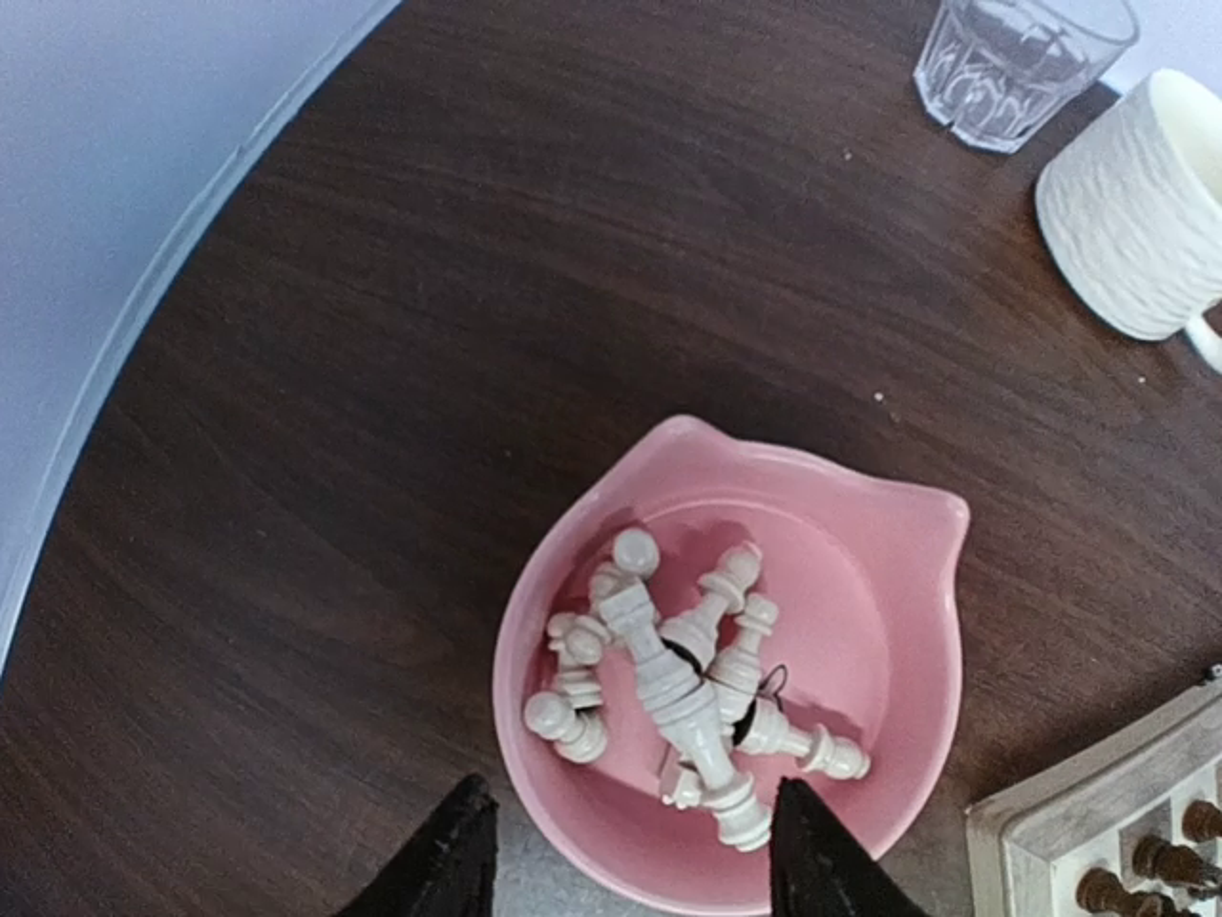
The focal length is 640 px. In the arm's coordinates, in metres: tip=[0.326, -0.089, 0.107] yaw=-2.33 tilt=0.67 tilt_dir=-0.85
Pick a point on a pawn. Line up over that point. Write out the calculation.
Pawn: pixel (575, 734)
Spot straight below the gripper: (614, 733)
Gap right in the image ≈ -0.011 m
Gap up in the image ≈ 0.002 m
Image right, in the arm's axes = (cos(yaw), sin(yaw)) = (cos(-2.33), sin(-2.33)) = (-0.688, -0.725)
Image up, in the arm's axes = (-sin(yaw), cos(yaw)) = (0.725, -0.688)
Move = gap right * image right + gap up * image up = -0.011 * (-0.688, -0.725) + 0.002 * (0.725, -0.688) = (0.009, 0.007) m
Target = tip + move = (0.326, -0.089) + (0.009, 0.007) = (0.335, -0.082) m
Distance to move = sqrt(0.009^2 + 0.007^2) = 0.011 m
Lined up already (within 0.02 m)? 0.011 < 0.02, so yes
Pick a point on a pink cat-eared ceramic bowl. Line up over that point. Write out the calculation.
Pink cat-eared ceramic bowl: pixel (860, 549)
Spot straight below the gripper: (614, 733)
Gap right in the image ≈ 0.074 m
Gap up in the image ≈ 0.053 m
Image right, in the arm's axes = (cos(yaw), sin(yaw)) = (cos(-2.33), sin(-2.33)) = (-0.688, -0.725)
Image up, in the arm's axes = (-sin(yaw), cos(yaw)) = (0.725, -0.688)
Move = gap right * image right + gap up * image up = 0.074 * (-0.688, -0.725) + 0.053 * (0.725, -0.688) = (-0.012, -0.090) m
Target = tip + move = (0.326, -0.089) + (-0.012, -0.090) = (0.314, -0.179) m
Distance to move = sqrt((-0.012)^2 + (-0.090)^2) = 0.091 m
Lined up already (within 0.02 m)? 0.091 >= 0.02, so no
